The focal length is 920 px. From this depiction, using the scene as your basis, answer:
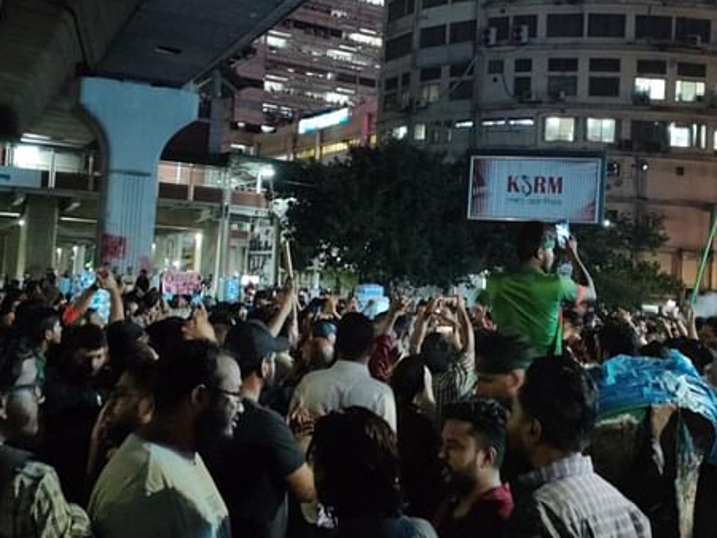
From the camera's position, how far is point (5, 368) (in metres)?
2.68

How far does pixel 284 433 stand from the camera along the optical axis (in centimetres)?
364

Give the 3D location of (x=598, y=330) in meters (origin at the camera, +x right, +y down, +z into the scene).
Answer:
(1.68, 0.43, 6.36)

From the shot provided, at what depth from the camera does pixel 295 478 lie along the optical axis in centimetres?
357

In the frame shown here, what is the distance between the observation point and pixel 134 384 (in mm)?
3853

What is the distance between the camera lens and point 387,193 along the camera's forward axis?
38551mm

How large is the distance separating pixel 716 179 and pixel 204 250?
33.0 metres

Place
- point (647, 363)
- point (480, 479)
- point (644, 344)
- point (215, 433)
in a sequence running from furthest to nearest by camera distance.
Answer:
1. point (644, 344)
2. point (647, 363)
3. point (215, 433)
4. point (480, 479)

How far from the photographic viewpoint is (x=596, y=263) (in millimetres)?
45707

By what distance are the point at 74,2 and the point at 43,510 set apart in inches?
683

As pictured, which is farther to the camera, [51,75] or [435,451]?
[51,75]

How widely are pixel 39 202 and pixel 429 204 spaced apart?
1839cm

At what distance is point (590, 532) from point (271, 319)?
15.8 ft

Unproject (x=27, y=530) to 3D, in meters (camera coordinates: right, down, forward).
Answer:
(-0.86, 0.68, 2.49)

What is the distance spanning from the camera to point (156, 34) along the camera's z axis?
1727 cm

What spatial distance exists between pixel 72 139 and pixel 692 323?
37591mm

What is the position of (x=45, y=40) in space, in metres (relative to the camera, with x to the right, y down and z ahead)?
(-7.22, -5.30, 21.51)

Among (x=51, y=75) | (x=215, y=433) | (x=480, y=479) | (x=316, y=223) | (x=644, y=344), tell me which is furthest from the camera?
(x=316, y=223)

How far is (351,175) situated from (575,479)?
120 feet

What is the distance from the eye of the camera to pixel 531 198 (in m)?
32.5

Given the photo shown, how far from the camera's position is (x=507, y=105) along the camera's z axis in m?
62.0

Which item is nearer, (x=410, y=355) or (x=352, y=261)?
(x=410, y=355)

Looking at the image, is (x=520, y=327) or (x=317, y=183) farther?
(x=317, y=183)
